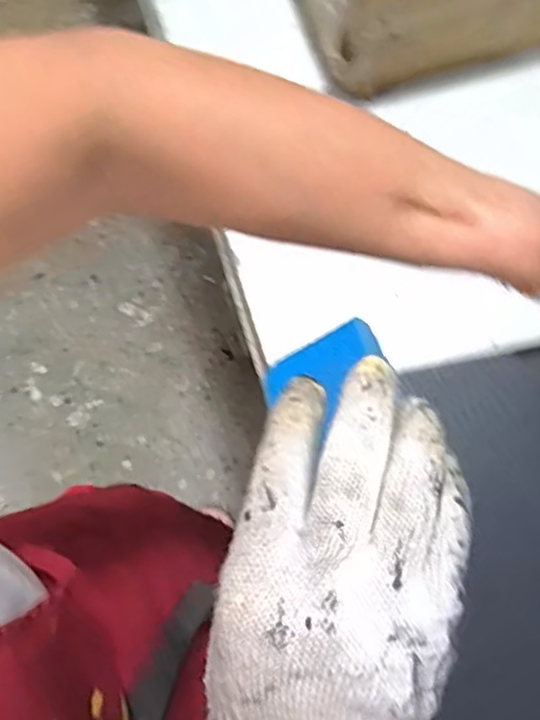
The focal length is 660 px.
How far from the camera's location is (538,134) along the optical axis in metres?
0.550

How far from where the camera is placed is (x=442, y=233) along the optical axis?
252 mm

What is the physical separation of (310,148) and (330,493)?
122 mm

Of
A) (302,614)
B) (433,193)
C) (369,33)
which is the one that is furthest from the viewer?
(369,33)

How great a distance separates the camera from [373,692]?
0.655 feet

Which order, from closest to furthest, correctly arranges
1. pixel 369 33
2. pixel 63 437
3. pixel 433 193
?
pixel 433 193, pixel 369 33, pixel 63 437

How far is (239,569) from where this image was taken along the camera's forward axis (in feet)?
0.701

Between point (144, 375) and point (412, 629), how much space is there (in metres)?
1.190

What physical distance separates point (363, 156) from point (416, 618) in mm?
160

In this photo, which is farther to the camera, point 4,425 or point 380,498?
point 4,425

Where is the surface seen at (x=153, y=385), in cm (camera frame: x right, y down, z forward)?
(-23.2, 4.6, 134.8)

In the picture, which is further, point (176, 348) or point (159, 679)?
point (176, 348)

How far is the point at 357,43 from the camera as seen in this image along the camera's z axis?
0.494 metres

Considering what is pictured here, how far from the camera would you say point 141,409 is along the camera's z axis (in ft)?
4.395

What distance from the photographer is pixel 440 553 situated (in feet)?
0.685

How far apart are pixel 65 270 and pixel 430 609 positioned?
133.6 cm

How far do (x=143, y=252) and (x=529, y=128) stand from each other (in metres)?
1.000

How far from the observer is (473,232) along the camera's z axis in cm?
25.0

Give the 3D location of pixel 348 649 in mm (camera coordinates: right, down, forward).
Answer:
(23, 83, 198)

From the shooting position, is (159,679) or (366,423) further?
(159,679)

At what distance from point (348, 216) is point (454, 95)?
372mm

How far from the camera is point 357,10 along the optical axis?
0.464 meters

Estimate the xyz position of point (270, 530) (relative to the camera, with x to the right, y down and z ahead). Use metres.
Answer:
(0.000, 0.054, 0.219)
